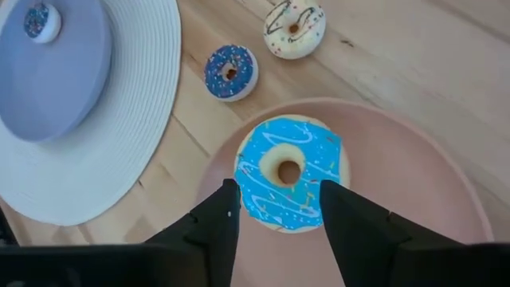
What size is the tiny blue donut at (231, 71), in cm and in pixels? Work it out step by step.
Actual size ≈ 4.7 cm
Edge pixels: (231, 45), (231, 100)
Size in pixels = 100 − 45 = 55 px
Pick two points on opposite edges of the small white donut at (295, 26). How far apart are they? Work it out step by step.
Actual size ≈ 4.6 cm
Edge pixels: (264, 29), (324, 29)
Size in pixels = 324 − 264 = 60 px
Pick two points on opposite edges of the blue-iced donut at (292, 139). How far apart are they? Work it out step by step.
Actual size ≈ 7.7 cm
Edge pixels: (257, 219), (322, 124)
Size in pixels = √((322 − 257)² + (219 − 124)²) = 115 px
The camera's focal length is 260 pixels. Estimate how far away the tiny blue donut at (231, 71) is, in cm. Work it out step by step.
Depth = focal length × actual size ÷ size in pixels = 260 × 4.7 ÷ 55 = 22.2 cm
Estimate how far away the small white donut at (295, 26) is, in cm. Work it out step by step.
Depth = focal length × actual size ÷ size in pixels = 260 × 4.6 ÷ 60 = 19.9 cm
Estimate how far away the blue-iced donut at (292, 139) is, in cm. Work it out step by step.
Depth = focal length × actual size ÷ size in pixels = 260 × 7.7 ÷ 115 = 17.4 cm
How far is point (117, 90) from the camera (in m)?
0.280
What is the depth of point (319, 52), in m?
0.205
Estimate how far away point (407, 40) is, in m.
0.183
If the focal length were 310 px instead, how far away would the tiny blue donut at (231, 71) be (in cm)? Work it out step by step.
Depth = focal length × actual size ÷ size in pixels = 310 × 4.7 ÷ 55 = 26.5 cm
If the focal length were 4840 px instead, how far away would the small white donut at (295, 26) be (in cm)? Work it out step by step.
Depth = focal length × actual size ÷ size in pixels = 4840 × 4.6 ÷ 60 = 371.1 cm
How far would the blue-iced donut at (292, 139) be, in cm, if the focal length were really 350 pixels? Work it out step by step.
Depth = focal length × actual size ÷ size in pixels = 350 × 7.7 ÷ 115 = 23.4 cm
